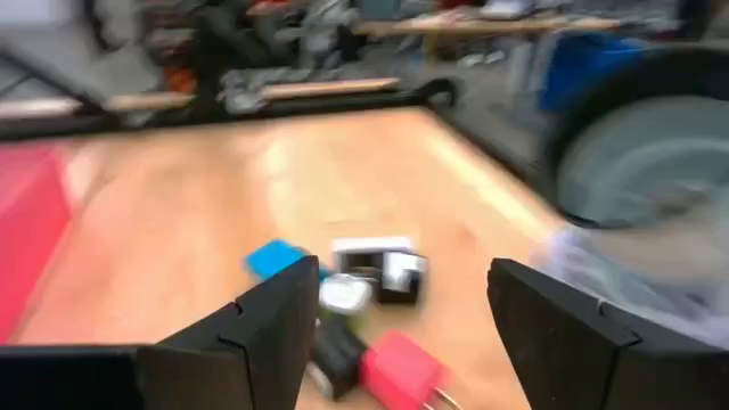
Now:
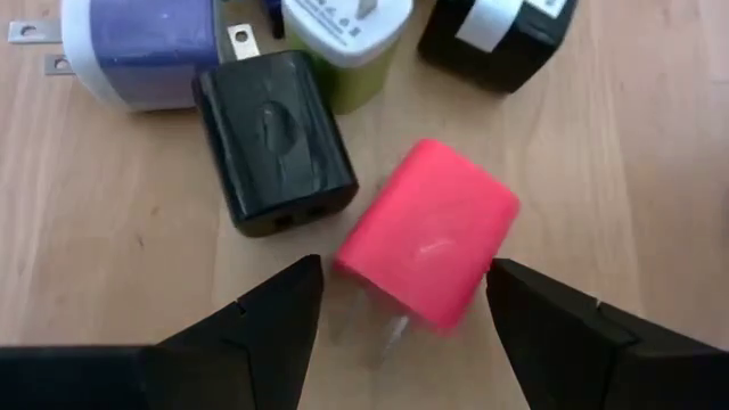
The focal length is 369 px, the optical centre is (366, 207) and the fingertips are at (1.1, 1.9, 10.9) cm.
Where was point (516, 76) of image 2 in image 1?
[416, 294]
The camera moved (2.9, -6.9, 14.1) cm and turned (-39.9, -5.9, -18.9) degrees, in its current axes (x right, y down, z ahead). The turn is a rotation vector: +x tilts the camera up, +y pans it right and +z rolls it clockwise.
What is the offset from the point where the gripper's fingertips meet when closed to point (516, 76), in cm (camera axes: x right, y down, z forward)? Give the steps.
In image 1: (416, 294)
Lens distortion: small
Corrected for the turn = (416, 294) rotated by (39.9, 5.9, 18.9) degrees = (474, 47)
Parallax in x = 474 - 516 = -42 px
Pixels from centre = 474 - 366 = 108 px
Depth = (focal length * move right - pixels from centre * move ahead) / parallax = (369 * 2.9 - 108 * 14.1) / (-42) = (1070.1 - 1522.8) / (-42) = -452.7 / (-42) = 10.8 cm
Right of the camera = (x - centre x) * depth / focal length = (516 - 366) * 10.8 / 369 = 4.4 cm
Down from the camera = (y - centre y) * depth / focal length = (76 - 207) * 10.8 / 369 = -3.8 cm
Offset = (right, down, depth) - fingertips = (4.4, -3.8, 10.8) - (1.1, 1.9, 10.9) = (3.3, -5.7, -0.1) cm
Would closing now pinch that exact spot? no
